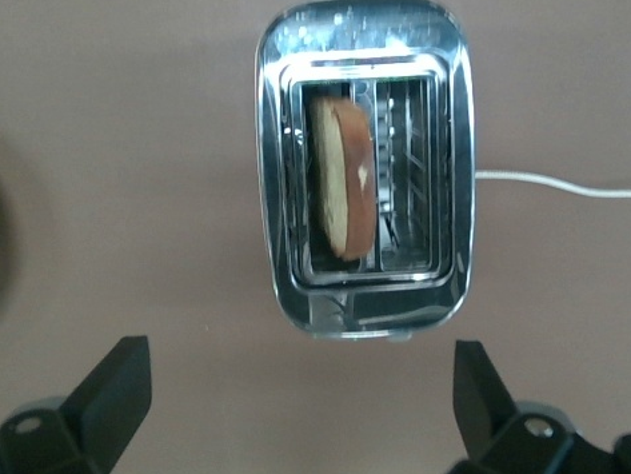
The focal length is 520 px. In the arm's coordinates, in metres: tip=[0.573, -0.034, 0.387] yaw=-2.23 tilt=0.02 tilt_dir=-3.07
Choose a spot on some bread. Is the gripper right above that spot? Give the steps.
Bread: pixel (340, 122)
Spot straight below the gripper: (321, 208)
Gap right in the image ≈ 0.015 m
Gap up in the image ≈ 0.064 m
Image right, in the arm's axes = (cos(yaw), sin(yaw)) = (cos(-2.23), sin(-2.23)) = (-0.612, -0.790)
Image up, in the arm's axes = (-sin(yaw), cos(yaw)) = (0.790, -0.612)
Move = gap right × image right + gap up × image up = 0.015 × (-0.612, -0.790) + 0.064 × (0.790, -0.612) = (0.041, -0.051) m
Target = tip + move = (0.573, -0.034) + (0.041, -0.051) = (0.614, -0.085) m
Distance to move = √(0.041² + (-0.051)²) = 0.065 m
Lined up (within 0.02 m)? 0.065 ≥ 0.02, so no
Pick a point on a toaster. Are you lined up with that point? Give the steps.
Toaster: pixel (390, 54)
Spot straight below the gripper: (321, 208)
Gap right in the image ≈ 0.050 m
Gap up in the image ≈ 0.108 m
Image right, in the arm's axes = (cos(yaw), sin(yaw)) = (cos(-2.23), sin(-2.23)) = (-0.612, -0.790)
Image up, in the arm's axes = (-sin(yaw), cos(yaw)) = (0.790, -0.612)
Move = gap right × image right + gap up × image up = 0.050 × (-0.612, -0.790) + 0.108 × (0.790, -0.612) = (0.055, -0.106) m
Target = tip + move = (0.573, -0.034) + (0.055, -0.106) = (0.628, -0.140) m
Distance to move = √(0.055² + (-0.106)²) = 0.119 m
Lined up (within 0.02 m)? 0.119 ≥ 0.02, so no
